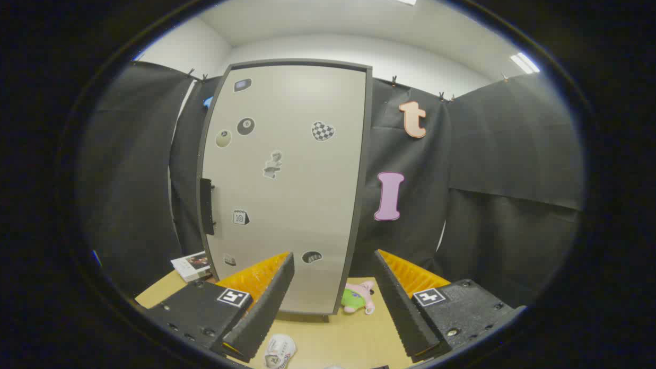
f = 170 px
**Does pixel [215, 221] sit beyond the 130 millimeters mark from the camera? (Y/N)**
Y

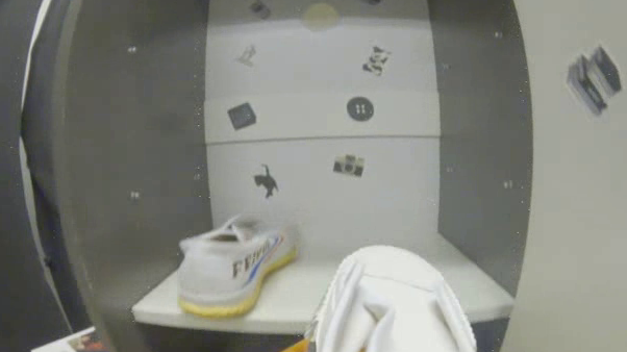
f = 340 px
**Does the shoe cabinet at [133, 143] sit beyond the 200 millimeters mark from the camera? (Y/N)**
Y

